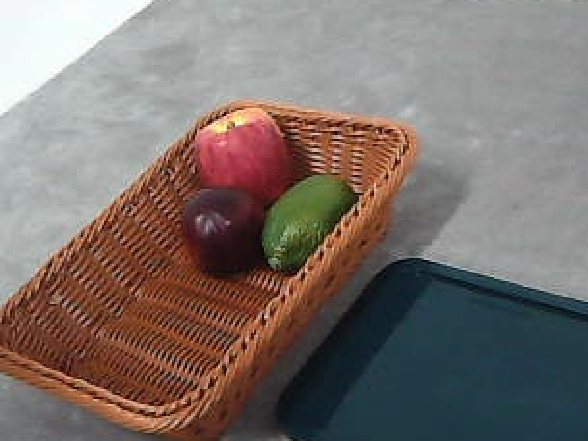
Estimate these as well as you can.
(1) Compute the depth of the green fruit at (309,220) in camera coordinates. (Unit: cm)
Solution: 57.8 cm.
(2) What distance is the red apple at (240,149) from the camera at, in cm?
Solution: 62.2 cm.
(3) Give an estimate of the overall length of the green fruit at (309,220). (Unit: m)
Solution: 0.076 m.
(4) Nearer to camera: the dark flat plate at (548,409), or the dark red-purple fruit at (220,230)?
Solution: The dark flat plate.
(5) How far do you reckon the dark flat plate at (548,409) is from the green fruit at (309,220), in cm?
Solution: 20.1 cm.
